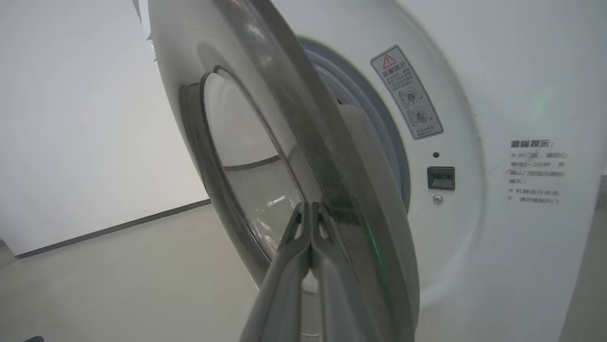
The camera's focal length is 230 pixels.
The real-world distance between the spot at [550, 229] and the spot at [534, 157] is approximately 5 cm.
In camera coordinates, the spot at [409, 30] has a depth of 14 cm.
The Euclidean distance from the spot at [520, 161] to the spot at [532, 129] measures 2 cm.
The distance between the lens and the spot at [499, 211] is 15 cm.
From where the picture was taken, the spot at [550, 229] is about 13 cm away.
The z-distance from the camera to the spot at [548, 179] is 12 cm.
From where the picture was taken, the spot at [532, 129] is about 12 cm away.
